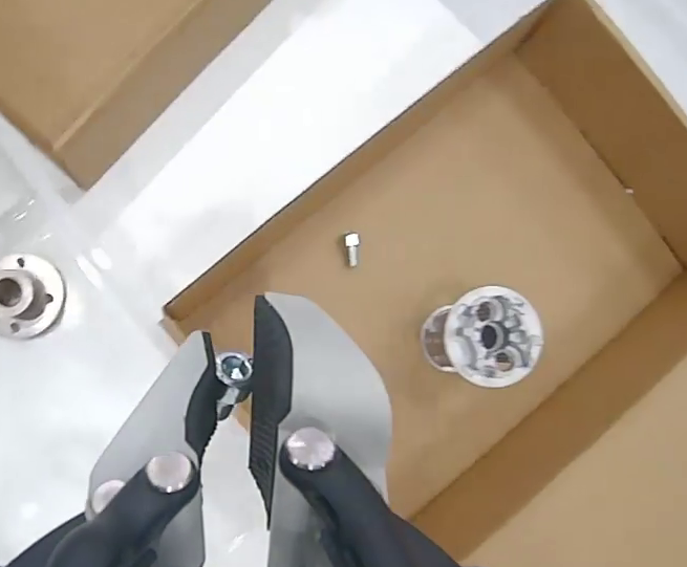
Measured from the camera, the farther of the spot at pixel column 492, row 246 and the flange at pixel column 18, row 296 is the spot at pixel column 492, row 246.
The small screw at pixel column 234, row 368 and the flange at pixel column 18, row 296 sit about 10.1 inches from each other.
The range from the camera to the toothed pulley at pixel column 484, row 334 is 12.1 inches.
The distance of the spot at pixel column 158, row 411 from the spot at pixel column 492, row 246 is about 12.3 inches.
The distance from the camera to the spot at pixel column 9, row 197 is 11.8 inches.
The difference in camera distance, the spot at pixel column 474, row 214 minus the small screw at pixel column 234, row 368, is 10.0 inches.
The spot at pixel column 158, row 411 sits 3.7 inches from the camera.
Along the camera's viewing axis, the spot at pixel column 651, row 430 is 12.0 inches out.
